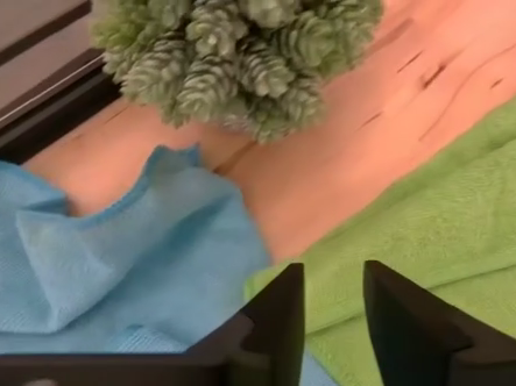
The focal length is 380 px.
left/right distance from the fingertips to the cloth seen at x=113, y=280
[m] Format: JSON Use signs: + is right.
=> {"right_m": -0.100}
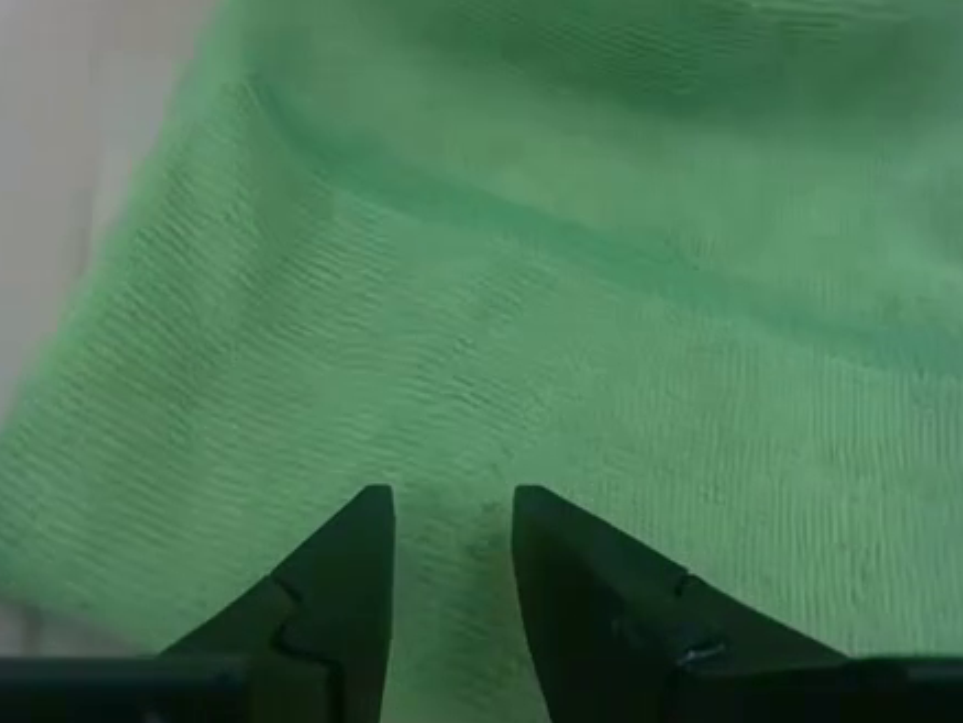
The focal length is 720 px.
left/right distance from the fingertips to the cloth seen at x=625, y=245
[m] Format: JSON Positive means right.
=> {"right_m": 0.035}
